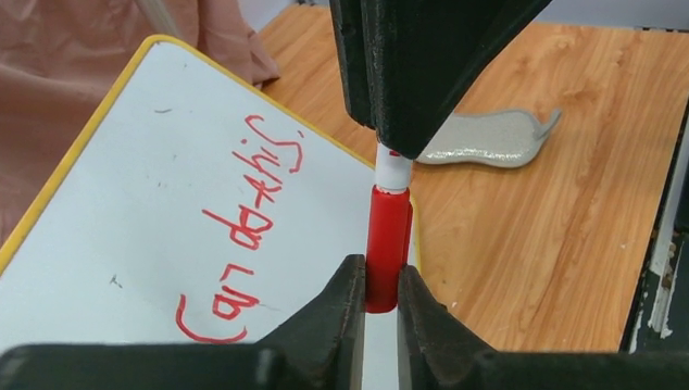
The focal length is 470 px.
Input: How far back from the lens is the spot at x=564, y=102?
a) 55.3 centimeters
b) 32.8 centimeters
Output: a
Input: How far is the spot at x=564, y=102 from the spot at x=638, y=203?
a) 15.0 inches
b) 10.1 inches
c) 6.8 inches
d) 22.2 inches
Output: c
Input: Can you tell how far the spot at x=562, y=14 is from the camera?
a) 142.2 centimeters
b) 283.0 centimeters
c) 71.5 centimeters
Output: c
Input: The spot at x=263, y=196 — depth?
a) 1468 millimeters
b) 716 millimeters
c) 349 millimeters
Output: c
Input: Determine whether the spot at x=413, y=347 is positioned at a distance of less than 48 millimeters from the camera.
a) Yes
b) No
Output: b
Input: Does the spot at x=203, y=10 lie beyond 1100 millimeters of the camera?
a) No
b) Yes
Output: a
